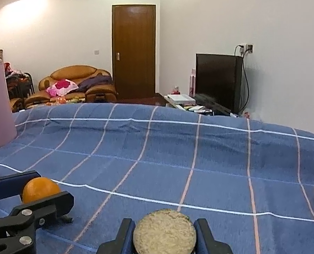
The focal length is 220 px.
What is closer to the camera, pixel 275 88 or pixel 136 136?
pixel 136 136

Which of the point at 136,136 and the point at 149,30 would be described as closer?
the point at 136,136

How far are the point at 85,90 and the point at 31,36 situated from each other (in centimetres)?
193.6

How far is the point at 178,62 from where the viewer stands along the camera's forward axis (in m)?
3.243

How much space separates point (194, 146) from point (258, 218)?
0.561 ft

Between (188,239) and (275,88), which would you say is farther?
(275,88)

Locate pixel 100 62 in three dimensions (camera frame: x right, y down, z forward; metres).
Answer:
(-1.139, -1.346, 4.162)

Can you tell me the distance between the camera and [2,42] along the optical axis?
345.7cm

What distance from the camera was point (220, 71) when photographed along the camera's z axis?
170.5 centimetres

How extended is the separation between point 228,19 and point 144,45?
279.7 centimetres

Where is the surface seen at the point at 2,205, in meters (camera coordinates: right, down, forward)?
(-0.216, 0.096, 0.228)

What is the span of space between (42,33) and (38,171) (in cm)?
446.4

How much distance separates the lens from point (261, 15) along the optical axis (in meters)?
1.290

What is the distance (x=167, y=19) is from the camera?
364.6 cm

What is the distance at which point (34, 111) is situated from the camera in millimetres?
518

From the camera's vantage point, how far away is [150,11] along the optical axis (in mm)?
4088

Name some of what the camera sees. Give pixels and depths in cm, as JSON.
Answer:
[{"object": "round slice", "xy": [164, 242], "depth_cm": 9.5}]

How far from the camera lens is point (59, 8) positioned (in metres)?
3.606
